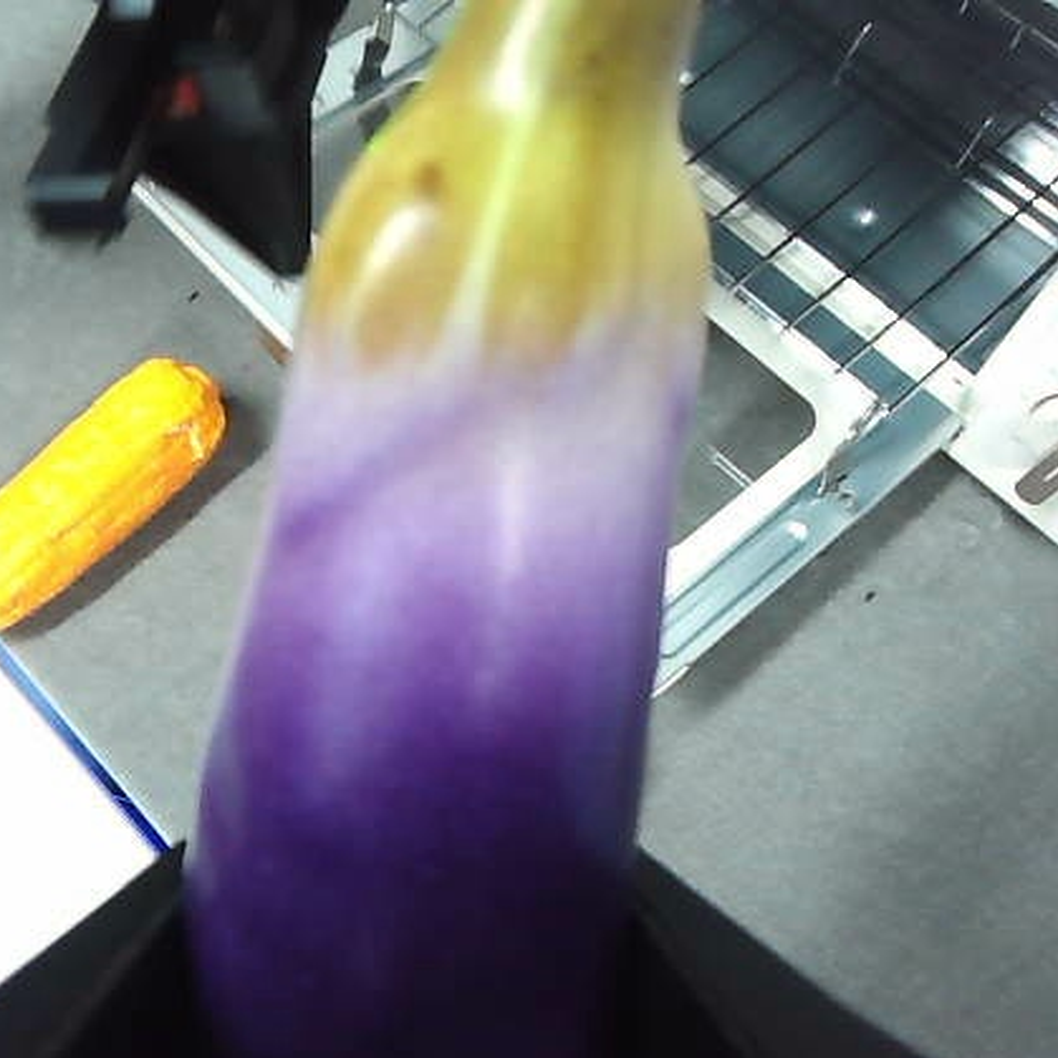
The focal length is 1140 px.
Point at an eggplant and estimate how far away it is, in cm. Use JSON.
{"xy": [450, 655], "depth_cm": 8.4}
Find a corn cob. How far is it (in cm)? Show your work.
Pixel: (84, 493)
Opposite edges: (33, 458), (115, 548)
Size in the image = sqrt((115 - 33)^2 + (548 - 458)^2) = 122 px
Actual size: about 4.5 cm
Depth = focal length * actual size / size in the image = 1140 * 4.5 / 122 = 42.0 cm
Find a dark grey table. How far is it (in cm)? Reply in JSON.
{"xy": [930, 834], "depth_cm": 40.3}
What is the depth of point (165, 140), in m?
0.302
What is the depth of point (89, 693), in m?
0.434
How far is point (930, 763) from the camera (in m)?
0.411
